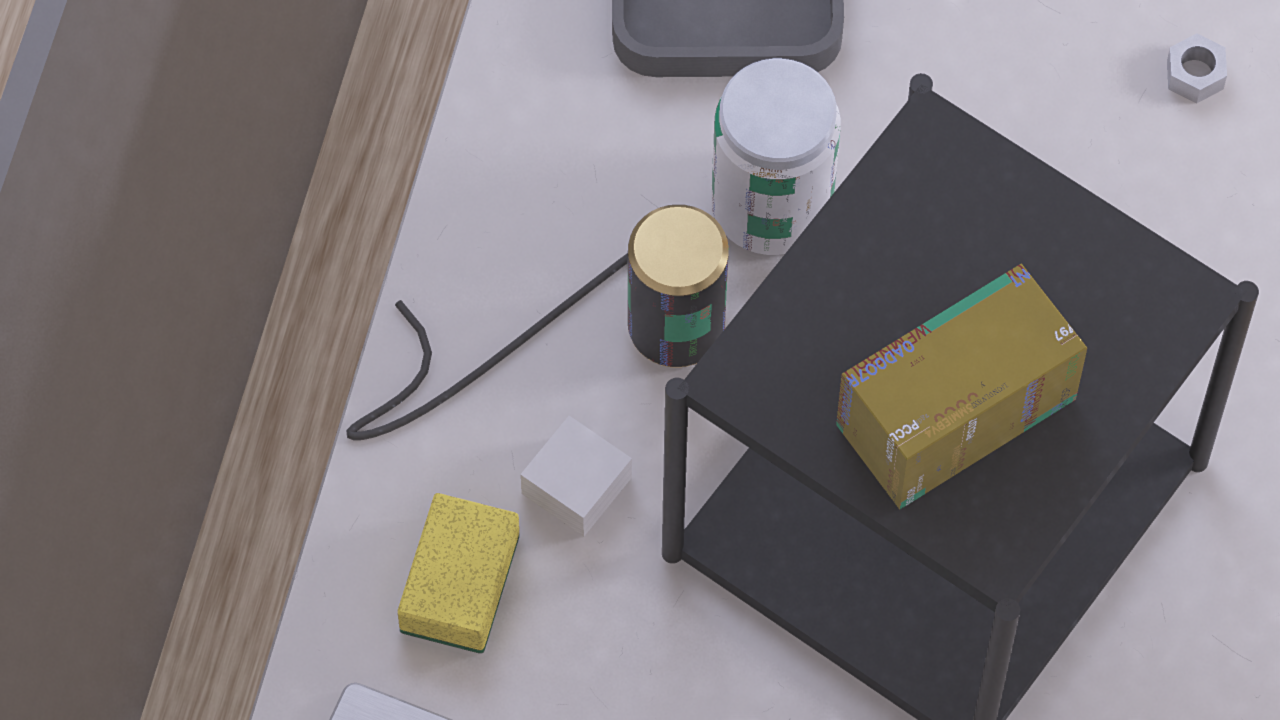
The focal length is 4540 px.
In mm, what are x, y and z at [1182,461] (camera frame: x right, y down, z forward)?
(361, 67, 3015)

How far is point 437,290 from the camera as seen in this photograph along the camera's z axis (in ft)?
10.116

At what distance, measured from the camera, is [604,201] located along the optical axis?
3112mm

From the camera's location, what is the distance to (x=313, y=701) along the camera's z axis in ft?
9.709

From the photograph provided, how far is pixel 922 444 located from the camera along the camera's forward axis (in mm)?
2664

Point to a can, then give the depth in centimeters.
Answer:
(676, 284), 295.1 centimeters

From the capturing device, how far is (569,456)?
117.98 inches

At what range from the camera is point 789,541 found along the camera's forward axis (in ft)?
9.809

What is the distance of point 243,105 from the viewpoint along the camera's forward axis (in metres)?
3.611

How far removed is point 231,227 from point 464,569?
78.7 cm

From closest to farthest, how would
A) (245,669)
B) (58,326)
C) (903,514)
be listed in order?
(903,514)
(58,326)
(245,669)

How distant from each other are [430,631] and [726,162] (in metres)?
0.366

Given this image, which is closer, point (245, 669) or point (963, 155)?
point (963, 155)

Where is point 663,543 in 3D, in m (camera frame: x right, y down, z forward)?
(0.015, 0.120, 2.978)

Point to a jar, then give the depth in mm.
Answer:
[773,154], 2970 mm

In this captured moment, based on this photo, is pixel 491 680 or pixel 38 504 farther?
pixel 38 504

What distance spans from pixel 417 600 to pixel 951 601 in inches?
13.76

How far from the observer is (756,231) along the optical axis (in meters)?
3.060

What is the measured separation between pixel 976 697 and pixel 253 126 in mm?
987
